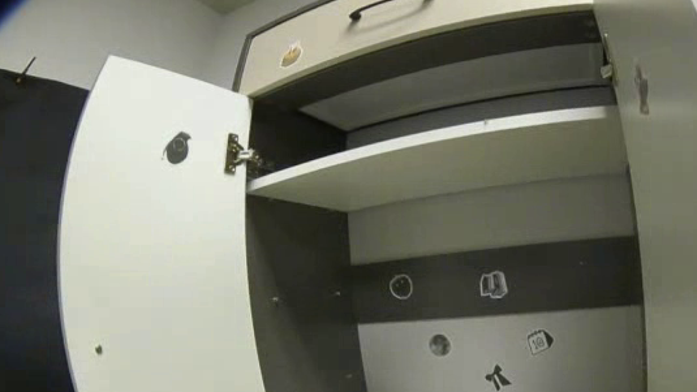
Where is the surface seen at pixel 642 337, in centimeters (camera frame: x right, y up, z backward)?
(43.8, -23.0, -47.3)

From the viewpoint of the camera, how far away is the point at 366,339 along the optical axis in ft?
2.41

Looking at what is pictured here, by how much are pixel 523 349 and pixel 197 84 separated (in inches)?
26.27

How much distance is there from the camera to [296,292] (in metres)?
0.63

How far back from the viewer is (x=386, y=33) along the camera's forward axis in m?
0.49

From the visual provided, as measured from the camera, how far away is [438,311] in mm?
672

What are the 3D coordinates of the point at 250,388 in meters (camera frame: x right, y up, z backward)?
(-0.144, -0.261, -0.480)

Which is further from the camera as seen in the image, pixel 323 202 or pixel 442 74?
pixel 323 202

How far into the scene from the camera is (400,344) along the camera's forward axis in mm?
696

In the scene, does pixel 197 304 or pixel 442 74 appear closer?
pixel 197 304

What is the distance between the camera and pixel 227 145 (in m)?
0.55

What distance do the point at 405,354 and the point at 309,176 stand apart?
0.40m

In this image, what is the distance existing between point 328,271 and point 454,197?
0.855ft

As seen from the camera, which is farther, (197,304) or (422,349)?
(422,349)

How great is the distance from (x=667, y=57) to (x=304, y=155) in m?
0.60

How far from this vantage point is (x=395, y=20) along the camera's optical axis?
491mm

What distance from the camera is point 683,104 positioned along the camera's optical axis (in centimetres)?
13.6
